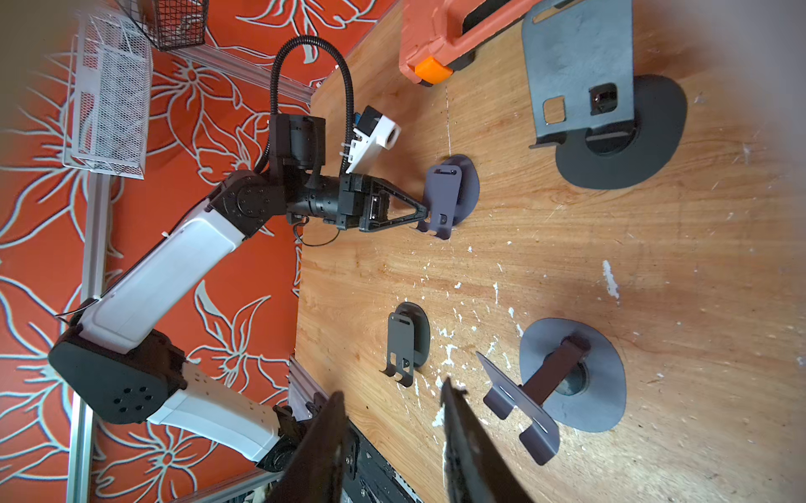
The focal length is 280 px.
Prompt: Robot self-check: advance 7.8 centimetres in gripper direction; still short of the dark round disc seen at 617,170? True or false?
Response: True

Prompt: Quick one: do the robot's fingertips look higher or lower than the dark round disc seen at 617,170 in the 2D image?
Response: In the 2D image, the robot's fingertips appear lower than the dark round disc seen at 617,170.

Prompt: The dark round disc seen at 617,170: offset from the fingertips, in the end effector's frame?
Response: The gripper should go 17.5 centimetres right, 3.8 centimetres up and 16.3 centimetres forward.

